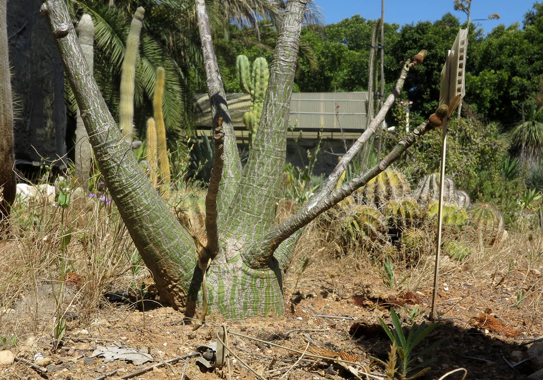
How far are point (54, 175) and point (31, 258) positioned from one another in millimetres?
4912

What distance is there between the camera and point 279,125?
9.65 feet

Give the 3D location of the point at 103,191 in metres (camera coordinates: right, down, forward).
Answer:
(-1.23, 0.01, 3.41)

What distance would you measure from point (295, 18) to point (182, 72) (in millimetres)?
10779

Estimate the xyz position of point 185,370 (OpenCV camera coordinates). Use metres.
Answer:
(-0.39, 0.82, 2.11)

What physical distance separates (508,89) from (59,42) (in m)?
21.3

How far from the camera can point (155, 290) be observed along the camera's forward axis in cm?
301

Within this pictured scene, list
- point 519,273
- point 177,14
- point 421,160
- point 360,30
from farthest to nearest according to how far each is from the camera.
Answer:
point 360,30
point 177,14
point 421,160
point 519,273

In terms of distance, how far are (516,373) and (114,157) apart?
7.63 ft

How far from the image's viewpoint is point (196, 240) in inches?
103

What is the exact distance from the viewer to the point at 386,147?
11289 millimetres

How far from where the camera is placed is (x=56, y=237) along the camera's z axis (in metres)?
2.65

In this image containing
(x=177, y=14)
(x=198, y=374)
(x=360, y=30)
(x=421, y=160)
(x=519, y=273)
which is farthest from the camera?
(x=360, y=30)

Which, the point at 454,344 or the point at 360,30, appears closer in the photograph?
the point at 454,344

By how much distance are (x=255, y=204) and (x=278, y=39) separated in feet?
3.54

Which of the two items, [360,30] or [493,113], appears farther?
[360,30]

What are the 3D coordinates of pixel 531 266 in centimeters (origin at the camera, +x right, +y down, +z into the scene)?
(263, 77, 471)

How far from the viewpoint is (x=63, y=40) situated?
2422mm

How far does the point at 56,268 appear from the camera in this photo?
267cm

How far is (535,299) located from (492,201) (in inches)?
185

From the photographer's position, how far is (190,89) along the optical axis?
13156 millimetres

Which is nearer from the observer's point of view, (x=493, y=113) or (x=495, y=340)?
(x=495, y=340)

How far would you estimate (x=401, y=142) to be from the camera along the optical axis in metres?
2.28
